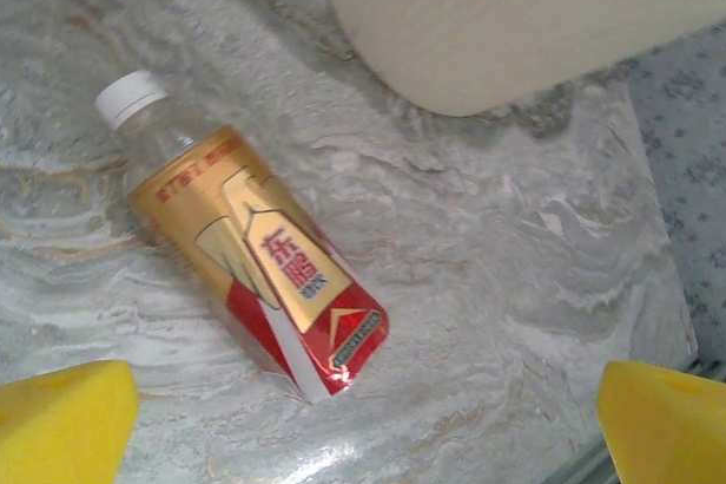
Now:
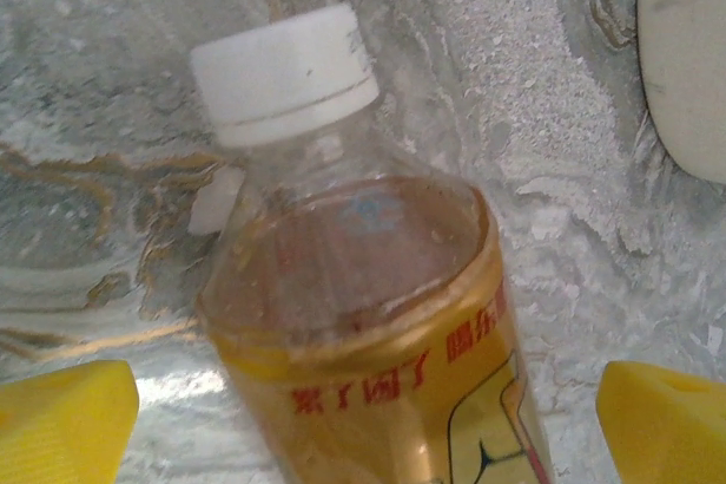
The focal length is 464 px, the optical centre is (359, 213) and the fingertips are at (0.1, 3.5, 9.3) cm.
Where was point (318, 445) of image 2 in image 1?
[175, 215]
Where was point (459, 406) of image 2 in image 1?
[223, 185]
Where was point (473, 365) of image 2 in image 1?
[223, 168]
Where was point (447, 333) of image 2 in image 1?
[203, 155]
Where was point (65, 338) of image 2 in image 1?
[79, 248]
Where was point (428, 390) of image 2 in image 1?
[204, 177]
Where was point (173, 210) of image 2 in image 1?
[114, 185]
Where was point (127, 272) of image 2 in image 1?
[100, 215]
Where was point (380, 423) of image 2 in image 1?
[190, 194]
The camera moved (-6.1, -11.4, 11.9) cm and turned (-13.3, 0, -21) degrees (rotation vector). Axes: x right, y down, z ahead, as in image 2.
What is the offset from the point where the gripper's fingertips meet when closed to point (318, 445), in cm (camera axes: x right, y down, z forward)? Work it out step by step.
Match in image 1: (175, 215)
Lens distortion: small
With the camera's turn undone = (175, 215) rotated by (13.3, 0, 21) degrees = (199, 38)
Disparity in y = 38 − 445 = -407 px
Pixels from centre = 38 − 213 = -175 px
Depth = (focal length × move down − pixels from centre × move ahead) ÷ disparity = (464 × (-11.4) − (-175) × 11.9) ÷ (-407) = (-5289.6 − (-2082.5)) ÷ (-407) = -3207.1 ÷ (-407) = 7.9 cm
Right of the camera = (x − centre x) × depth ÷ focal length = (318 − 359) × 7.9 ÷ 464 = -0.7 cm
Down from the camera = (y − centre y) × depth ÷ focal length = (445 − 213) × 7.9 ÷ 464 = 4.0 cm
From the fingertips = (right, down, depth) − fingertips = (-0.7, 4.0, 7.9) − (0.1, 3.5, 9.3) = (-0.8, 0.5, -1.4) cm
Between the fingers? yes
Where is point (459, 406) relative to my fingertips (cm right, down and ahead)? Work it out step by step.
Match in image 1: (223, 185)
Lens distortion: small
With the camera's turn undone = (223, 185) rotated by (13.3, 0, 21) degrees = (256, 25)
Disparity in y = 25 − 406 = -381 px
Pixels from centre = 25 − 213 = -188 px
Depth = (focal length × move down − pixels from centre × move ahead) ÷ disparity = (464 × (-11.4) − (-188) × 11.9) ÷ (-381) = (-5289.6 − (-2237.2)) ÷ (-381) = -3052.4 ÷ (-381) = 8.0 cm
Right of the camera = (x − centre x) × depth ÷ focal length = (459 − 359) × 8.0 ÷ 464 = 1.7 cm
Down from the camera = (y − centre y) × depth ÷ focal length = (406 − 213) × 8.0 ÷ 464 = 3.3 cm
From the fingertips = (right, down, depth) − fingertips = (1.7, 3.3, 8.0) − (0.1, 3.5, 9.3) = (1.6, -0.2, -1.3) cm
Between the fingers? yes
